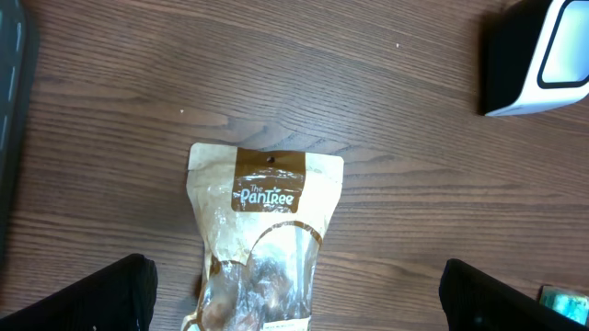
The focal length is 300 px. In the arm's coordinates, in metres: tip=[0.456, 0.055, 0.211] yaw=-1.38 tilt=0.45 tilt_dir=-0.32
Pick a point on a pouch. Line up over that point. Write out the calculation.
Pouch: at (267, 229)
Spot straight below the gripper: (247, 188)
Offset right in the image ≈ 0.020 m
Offset up in the image ≈ -0.040 m
Image right, in the arm's axes = (cos(yaw), sin(yaw)) = (cos(-1.38), sin(-1.38)) = (0.190, -0.982)
Image up, in the arm's axes = (-sin(yaw), cos(yaw)) = (0.982, 0.190)
Move = offset right × image right + offset up × image up = 0.020 × (0.190, -0.982) + (-0.040) × (0.982, 0.190) = (-0.035, -0.027) m
Target = tip + move = (0.456, 0.055) + (-0.035, -0.027) = (0.421, 0.028) m
Length of the move = √((-0.035)² + (-0.027)²) = 0.044 m
Lined up already (within 0.02 m)? 0.044 ≥ 0.02, so no
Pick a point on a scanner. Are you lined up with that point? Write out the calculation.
Scanner: at (543, 55)
Spot straight below the gripper: (247, 188)
Offset right in the image ≈ 0.279 m
Offset up in the image ≈ 0.130 m
Image right, in the arm's axes = (cos(yaw), sin(yaw)) = (cos(-1.38), sin(-1.38)) = (0.190, -0.982)
Image up, in the arm's axes = (-sin(yaw), cos(yaw)) = (0.982, 0.190)
Move = offset right × image right + offset up × image up = 0.279 × (0.190, -0.982) + 0.130 × (0.982, 0.190) = (0.181, -0.249) m
Target = tip + move = (0.456, 0.055) + (0.181, -0.249) = (0.637, -0.194) m
Length of the move = √(0.181² + (-0.249)²) = 0.308 m
Lined up (within 0.02 m)? 0.308 ≥ 0.02, so no
